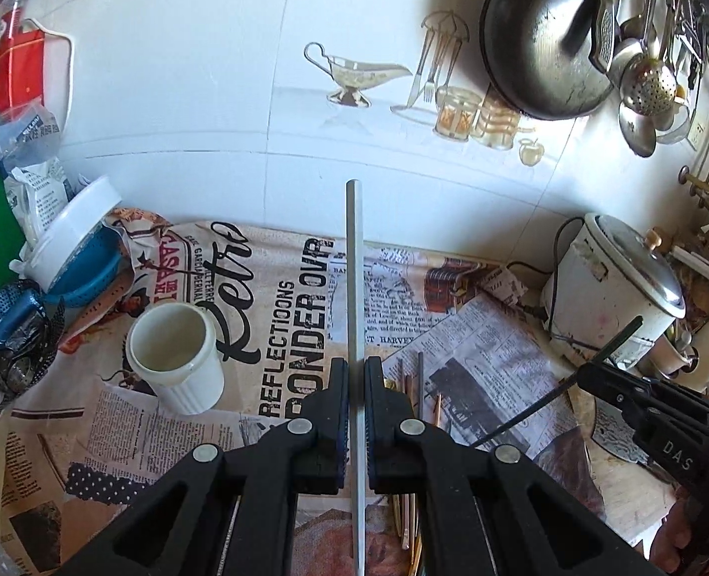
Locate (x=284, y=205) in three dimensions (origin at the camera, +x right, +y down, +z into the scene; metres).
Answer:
(-0.104, -0.122, 0.438)

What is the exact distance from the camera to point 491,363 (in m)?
0.409

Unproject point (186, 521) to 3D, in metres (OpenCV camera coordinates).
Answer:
(-0.035, 0.048, 0.042)

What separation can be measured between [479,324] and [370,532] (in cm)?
34.9

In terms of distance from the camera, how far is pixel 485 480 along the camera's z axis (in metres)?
0.061

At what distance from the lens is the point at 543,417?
35.1 cm

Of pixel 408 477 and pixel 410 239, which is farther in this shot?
pixel 410 239

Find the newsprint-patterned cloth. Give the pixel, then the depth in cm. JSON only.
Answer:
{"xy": [481, 338], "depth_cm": 44.4}

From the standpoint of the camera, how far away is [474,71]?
0.303 meters

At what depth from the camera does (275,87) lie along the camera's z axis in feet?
1.034

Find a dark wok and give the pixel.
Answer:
(544, 48)

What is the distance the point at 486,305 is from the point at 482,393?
185 millimetres

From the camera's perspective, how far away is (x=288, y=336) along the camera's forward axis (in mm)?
385

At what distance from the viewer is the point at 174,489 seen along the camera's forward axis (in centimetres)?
5.2

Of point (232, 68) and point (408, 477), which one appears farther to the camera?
point (232, 68)

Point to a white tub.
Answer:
(76, 228)

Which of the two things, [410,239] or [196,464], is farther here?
[410,239]

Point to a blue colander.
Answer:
(90, 273)

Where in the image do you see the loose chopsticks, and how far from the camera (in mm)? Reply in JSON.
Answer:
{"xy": [405, 518], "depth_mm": 238}

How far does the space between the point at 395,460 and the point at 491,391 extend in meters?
0.362

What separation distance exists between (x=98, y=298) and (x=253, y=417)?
0.283 meters

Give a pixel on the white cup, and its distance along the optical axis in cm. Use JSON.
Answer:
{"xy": [176, 355], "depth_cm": 27.6}

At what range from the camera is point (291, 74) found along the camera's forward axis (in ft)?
1.002
